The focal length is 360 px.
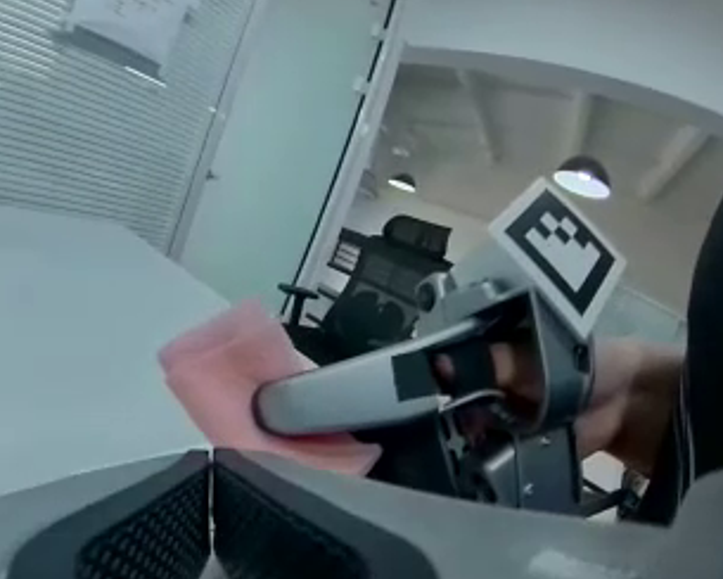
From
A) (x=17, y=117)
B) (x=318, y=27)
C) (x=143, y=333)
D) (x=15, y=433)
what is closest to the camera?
(x=15, y=433)

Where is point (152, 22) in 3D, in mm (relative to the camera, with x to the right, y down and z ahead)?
(-540, -798, 765)

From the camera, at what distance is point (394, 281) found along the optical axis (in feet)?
6.164

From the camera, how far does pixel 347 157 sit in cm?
200.7

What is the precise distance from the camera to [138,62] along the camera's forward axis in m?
0.789

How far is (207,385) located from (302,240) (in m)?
1.952

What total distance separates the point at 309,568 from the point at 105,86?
1.134 meters

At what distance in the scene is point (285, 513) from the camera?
7.3 cm

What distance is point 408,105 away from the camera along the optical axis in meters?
4.431

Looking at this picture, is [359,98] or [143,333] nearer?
[143,333]

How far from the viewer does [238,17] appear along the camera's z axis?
3.366 ft

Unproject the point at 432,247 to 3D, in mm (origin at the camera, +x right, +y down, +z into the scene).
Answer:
(345, -197, 1812)

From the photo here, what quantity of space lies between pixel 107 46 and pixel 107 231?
21.24 inches

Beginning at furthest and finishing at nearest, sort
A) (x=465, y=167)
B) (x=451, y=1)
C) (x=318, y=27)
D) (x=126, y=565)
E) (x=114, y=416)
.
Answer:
(x=465, y=167)
(x=451, y=1)
(x=318, y=27)
(x=114, y=416)
(x=126, y=565)

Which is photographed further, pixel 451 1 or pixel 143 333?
pixel 451 1

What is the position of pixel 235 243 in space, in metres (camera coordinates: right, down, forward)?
(-0.635, -0.242, 1.763)

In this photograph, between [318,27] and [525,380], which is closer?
[525,380]

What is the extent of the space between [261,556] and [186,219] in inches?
50.80

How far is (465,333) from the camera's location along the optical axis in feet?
0.552

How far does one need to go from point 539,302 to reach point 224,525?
0.149 metres

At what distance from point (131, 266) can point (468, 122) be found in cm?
457.8

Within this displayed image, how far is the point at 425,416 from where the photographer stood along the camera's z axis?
15.9 centimetres

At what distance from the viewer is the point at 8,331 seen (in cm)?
24.2
